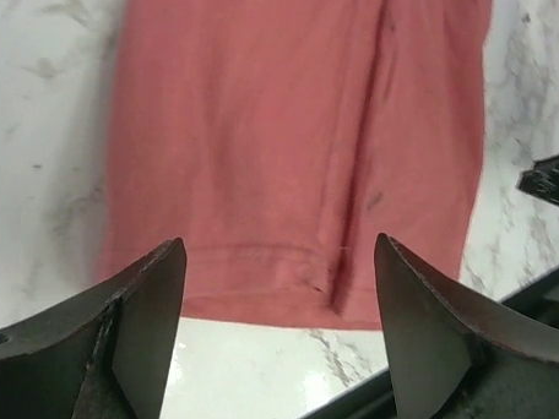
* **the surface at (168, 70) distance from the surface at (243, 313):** 12.8 cm
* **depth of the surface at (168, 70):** 21.8 cm
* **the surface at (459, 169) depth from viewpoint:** 33.2 cm
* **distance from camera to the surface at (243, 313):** 25.5 cm
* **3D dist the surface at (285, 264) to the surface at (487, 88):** 21.9 cm
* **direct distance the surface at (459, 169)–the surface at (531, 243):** 14.4 cm
